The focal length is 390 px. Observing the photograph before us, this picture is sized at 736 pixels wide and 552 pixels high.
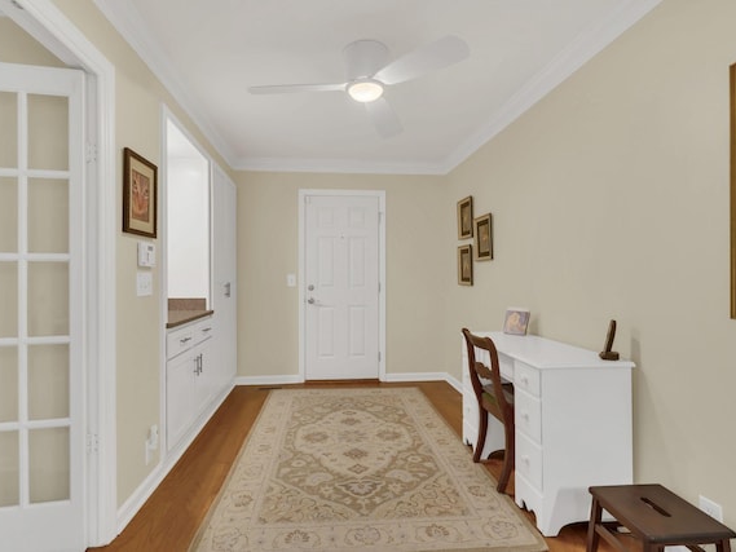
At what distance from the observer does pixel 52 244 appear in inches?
64.6

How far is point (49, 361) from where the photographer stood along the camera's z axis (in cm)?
164

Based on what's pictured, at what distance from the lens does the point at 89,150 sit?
5.44 ft

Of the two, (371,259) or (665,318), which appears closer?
(665,318)

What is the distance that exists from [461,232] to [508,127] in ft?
3.90

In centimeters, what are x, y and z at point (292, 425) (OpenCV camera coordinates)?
(-60, 119, 307)

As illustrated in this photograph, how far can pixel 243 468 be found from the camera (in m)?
2.39

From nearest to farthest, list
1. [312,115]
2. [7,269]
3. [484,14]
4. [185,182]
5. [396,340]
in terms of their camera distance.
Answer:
[7,269] < [484,14] < [312,115] < [185,182] < [396,340]

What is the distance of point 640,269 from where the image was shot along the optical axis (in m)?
1.83

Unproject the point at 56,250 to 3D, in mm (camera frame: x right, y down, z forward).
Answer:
(-1354, -112, 1643)

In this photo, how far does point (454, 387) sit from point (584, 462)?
2.37 metres

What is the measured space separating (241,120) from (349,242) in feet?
5.68

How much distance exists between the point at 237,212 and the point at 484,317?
9.10 ft

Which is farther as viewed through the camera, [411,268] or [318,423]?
[411,268]

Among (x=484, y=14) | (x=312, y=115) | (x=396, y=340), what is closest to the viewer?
(x=484, y=14)

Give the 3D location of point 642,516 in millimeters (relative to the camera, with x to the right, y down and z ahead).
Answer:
(944, 830, 1381)

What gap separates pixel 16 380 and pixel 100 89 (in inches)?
51.1

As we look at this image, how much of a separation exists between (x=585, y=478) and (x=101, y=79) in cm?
279

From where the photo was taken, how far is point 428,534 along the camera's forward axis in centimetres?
180

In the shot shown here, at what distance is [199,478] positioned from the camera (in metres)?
2.27

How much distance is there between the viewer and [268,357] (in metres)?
4.27

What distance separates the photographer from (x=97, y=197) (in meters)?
1.67

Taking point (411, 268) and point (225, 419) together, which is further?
point (411, 268)
